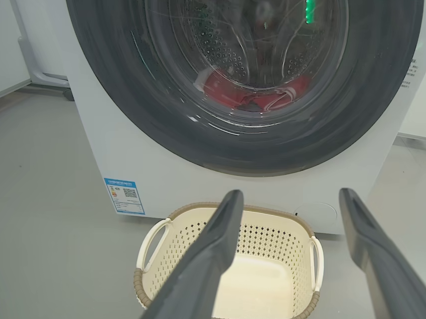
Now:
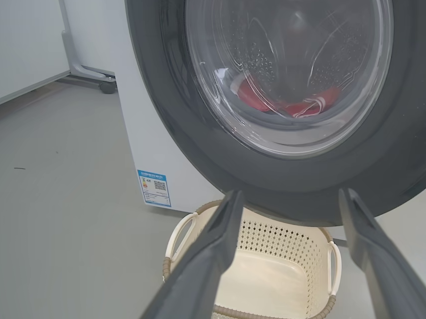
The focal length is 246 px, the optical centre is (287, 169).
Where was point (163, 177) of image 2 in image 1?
[133, 184]
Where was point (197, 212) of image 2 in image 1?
[170, 218]
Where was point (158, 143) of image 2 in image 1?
[123, 148]
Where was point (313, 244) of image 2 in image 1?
[295, 241]
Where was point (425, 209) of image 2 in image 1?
[407, 195]
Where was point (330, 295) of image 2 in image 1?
[313, 292]
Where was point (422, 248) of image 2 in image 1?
[407, 234]
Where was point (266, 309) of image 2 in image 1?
[251, 312]
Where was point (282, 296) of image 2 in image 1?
[267, 296]
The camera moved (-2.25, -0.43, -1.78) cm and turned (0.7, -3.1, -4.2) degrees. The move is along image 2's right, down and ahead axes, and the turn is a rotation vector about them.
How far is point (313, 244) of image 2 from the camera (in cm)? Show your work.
Match in image 1: (295, 241)
Lens distortion: small
With the camera's turn undone = (295, 241) rotated by (-0.7, 3.1, 4.2) degrees = (303, 245)
Disparity in x = 303 - 313 = -10 px
Pixels from centre = 303 - 287 = 16 px
Depth = (focal length * move right - pixels from centre * move ahead) / disparity = (246 * (-2.25) - 16 * (-1.78)) / (-10) = (-553.5 - (-28.48)) / (-10) = -525.02 / (-10) = 52.5 cm
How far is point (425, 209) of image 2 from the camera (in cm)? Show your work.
Match in image 1: (407, 195)
Lens distortion: small
With the camera's turn undone = (407, 195) rotated by (-0.7, 3.1, 4.2) degrees = (422, 208)
Disparity in x = 422 - 425 = -3 px, too small to triangulate
Depth: about 88.9 cm
